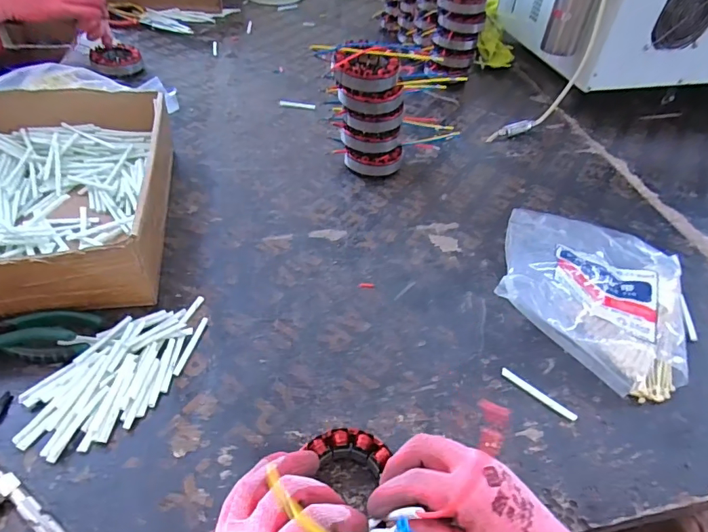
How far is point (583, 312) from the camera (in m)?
0.460
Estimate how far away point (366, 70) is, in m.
0.560
